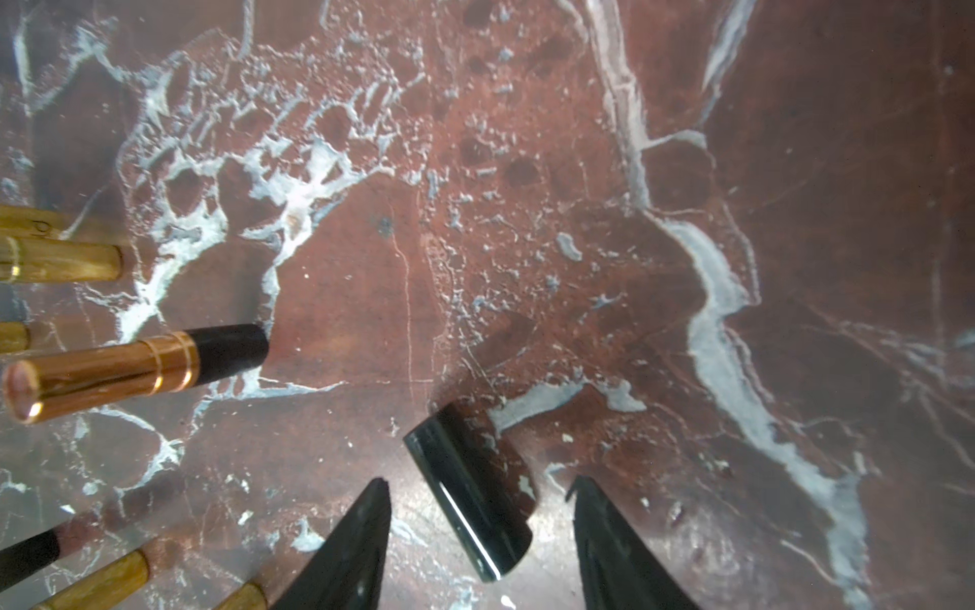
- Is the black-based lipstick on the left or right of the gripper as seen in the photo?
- Left.
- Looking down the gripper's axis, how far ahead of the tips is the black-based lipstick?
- About 0.9 inches.
